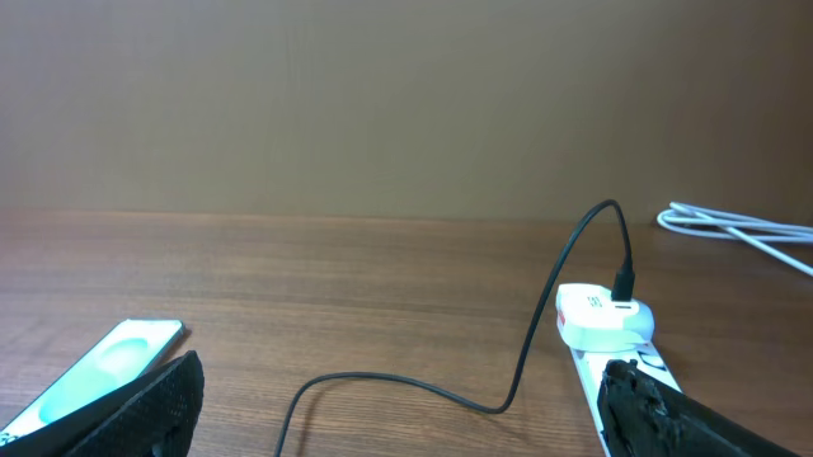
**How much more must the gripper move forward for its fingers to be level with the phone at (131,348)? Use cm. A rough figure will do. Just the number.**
22

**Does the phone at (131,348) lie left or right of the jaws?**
left

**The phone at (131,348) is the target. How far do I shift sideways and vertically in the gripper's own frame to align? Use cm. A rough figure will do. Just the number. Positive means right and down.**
(-25, 18)

